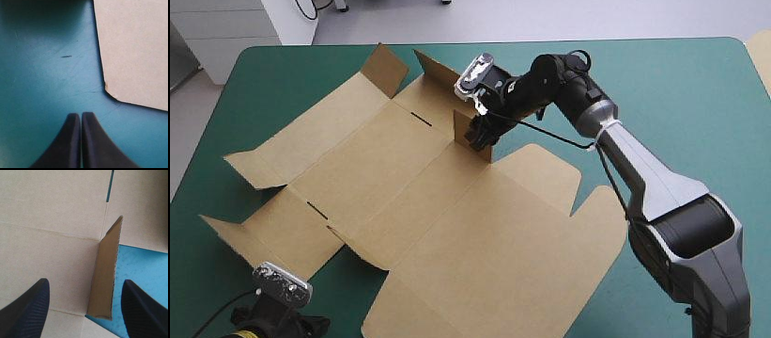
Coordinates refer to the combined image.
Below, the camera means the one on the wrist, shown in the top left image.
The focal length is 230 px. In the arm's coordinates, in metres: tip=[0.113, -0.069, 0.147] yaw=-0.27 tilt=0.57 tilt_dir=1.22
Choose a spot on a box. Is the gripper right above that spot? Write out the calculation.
Box: pixel (162, 40)
Where the gripper would land: (75, 124)
Error right in the picture ≈ 0.084 m
Error up in the picture ≈ 0.077 m
Picture right, in the arm's axes = (cos(yaw), sin(yaw)) = (cos(-0.27), sin(-0.27)) = (0.964, -0.267)
Picture up, in the arm's axes = (-sin(yaw), cos(yaw)) = (0.267, 0.964)
Move = error right × picture right + error up × picture up = 0.084 × (0.964, -0.267) + 0.077 × (0.267, 0.964) = (0.102, 0.052) m
Target = tip + move = (0.113, -0.069) + (0.102, 0.052) = (0.215, -0.017) m
Distance to move = √(0.102² + 0.052²) = 0.114 m
Lined up (within 0.02 m)? 0.114 ≥ 0.02, so no
